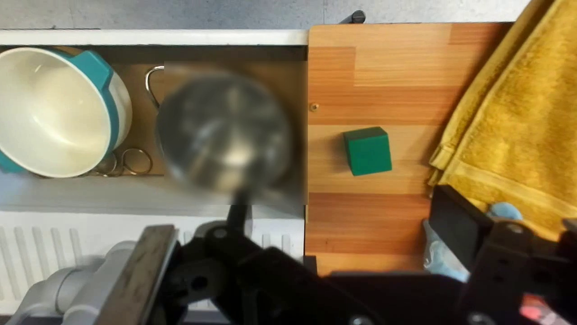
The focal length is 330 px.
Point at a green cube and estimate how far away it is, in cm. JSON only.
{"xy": [368, 152], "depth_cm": 24.7}
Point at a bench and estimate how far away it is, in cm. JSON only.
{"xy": [383, 217], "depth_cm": 29.1}
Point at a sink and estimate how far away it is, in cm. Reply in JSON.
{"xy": [153, 37], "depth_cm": 27.0}
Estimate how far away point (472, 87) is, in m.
0.249
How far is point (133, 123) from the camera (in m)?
0.377
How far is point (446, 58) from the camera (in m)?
0.250
